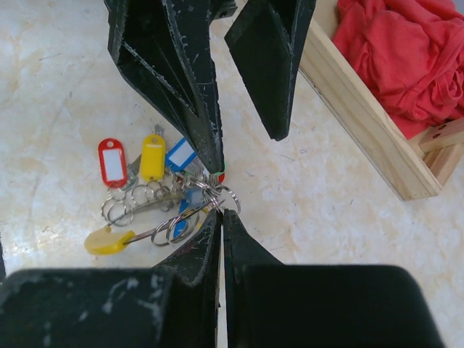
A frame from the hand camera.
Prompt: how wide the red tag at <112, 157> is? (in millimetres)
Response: 22 millimetres.

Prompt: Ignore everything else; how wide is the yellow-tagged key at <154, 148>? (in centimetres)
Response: 2.2 centimetres.

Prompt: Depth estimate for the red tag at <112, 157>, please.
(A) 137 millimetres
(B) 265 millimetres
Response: (B) 265 millimetres

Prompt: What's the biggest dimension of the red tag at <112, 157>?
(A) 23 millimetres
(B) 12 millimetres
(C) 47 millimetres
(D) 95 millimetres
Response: (C) 47 millimetres

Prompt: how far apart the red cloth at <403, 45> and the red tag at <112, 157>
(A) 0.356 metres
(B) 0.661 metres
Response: (A) 0.356 metres

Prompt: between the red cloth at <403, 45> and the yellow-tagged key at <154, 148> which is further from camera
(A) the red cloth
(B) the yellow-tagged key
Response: (A) the red cloth

